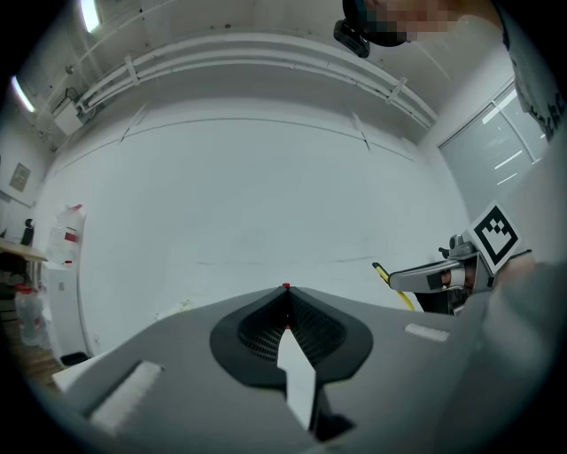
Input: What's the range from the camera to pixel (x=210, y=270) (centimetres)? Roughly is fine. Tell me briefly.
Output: The depth of pixel (x=210, y=270) is 57 cm.
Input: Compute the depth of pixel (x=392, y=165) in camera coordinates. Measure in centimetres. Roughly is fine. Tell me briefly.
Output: The distance between the lens and pixel (x=392, y=165) is 106 cm.
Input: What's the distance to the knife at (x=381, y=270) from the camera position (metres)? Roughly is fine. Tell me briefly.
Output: The estimated depth of the knife at (x=381, y=270) from the camera is 0.18 m.
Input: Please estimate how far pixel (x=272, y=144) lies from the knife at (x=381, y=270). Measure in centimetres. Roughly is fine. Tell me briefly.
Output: The 3D distance between pixel (x=272, y=144) and the knife at (x=381, y=270) comes to 93 cm.
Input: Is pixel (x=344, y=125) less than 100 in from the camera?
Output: Yes.
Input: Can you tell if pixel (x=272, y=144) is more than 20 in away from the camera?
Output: Yes.
